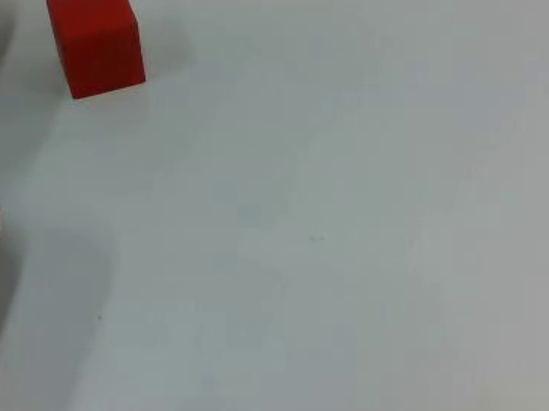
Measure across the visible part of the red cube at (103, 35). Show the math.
Physical span ≈ 5.1 cm
Opposite edges: (57, 47), (138, 27)
Span in the image = √((138 − 57)² + (47 − 27)²) = 83 px
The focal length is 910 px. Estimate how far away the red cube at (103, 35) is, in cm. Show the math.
Distance from the camera = focal length × physical span / span in the image = 910 × 5.1 / 83 = 55.9 cm
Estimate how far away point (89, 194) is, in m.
0.529
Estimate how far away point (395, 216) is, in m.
0.500
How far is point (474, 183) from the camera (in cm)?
51.1
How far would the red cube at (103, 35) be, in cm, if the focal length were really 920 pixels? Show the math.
Distance from the camera = focal length × physical span / span in the image = 920 × 5.1 / 83 = 56.5 cm
